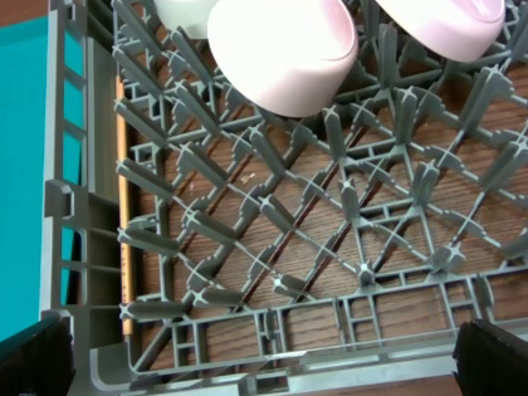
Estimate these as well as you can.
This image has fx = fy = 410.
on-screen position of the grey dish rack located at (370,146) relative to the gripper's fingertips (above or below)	Above.
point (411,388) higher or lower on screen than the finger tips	Lower.
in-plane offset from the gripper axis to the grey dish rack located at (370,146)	8.7 centimeters right, 3.7 centimeters down.
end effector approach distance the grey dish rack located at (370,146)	25.5 centimeters.
